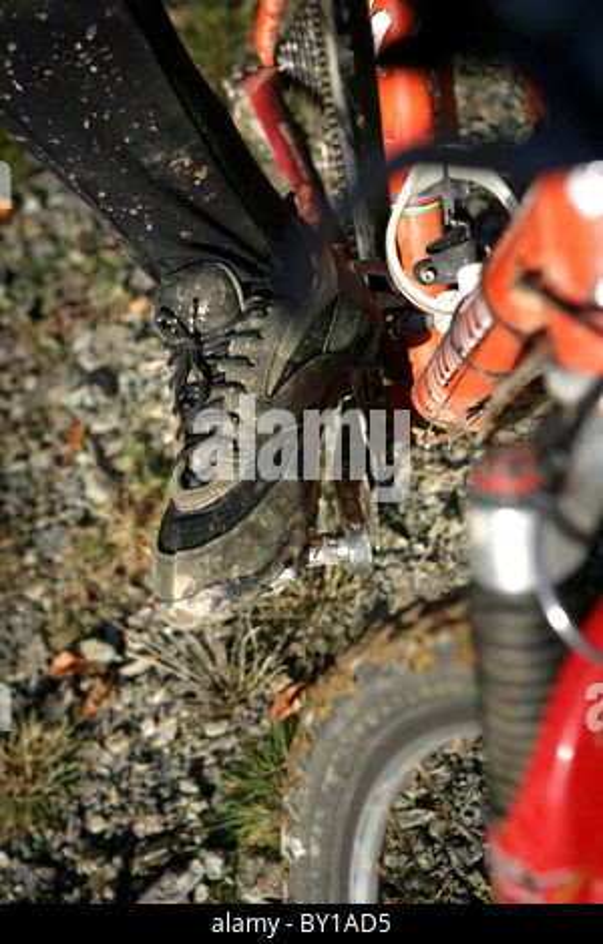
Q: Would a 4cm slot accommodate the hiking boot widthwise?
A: No
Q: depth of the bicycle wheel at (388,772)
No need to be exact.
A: 74cm
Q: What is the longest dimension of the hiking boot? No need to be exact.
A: 29cm
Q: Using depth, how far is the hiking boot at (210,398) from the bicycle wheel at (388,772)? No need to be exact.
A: 30cm
